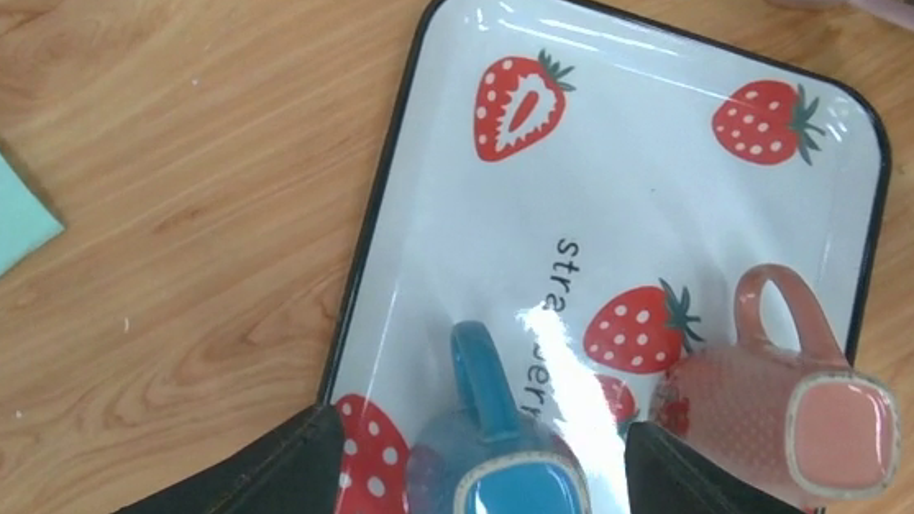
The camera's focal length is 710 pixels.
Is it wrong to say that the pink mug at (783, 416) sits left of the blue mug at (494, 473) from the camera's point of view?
yes
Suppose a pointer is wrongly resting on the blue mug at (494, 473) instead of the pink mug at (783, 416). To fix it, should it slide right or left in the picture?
right
